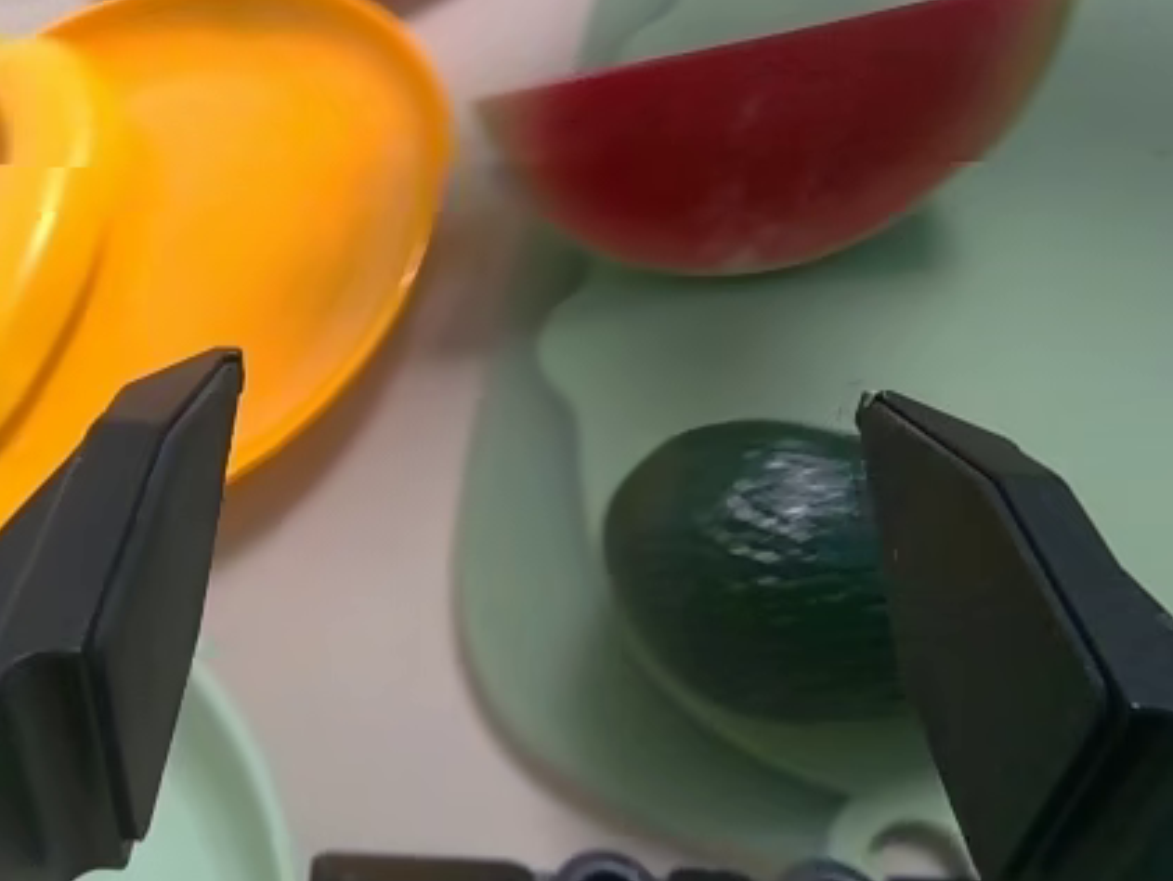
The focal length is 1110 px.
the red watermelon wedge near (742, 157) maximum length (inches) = 4
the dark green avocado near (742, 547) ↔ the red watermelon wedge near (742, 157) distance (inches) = 4
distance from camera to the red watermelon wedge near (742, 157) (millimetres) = 239
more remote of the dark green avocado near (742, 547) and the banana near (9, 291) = banana
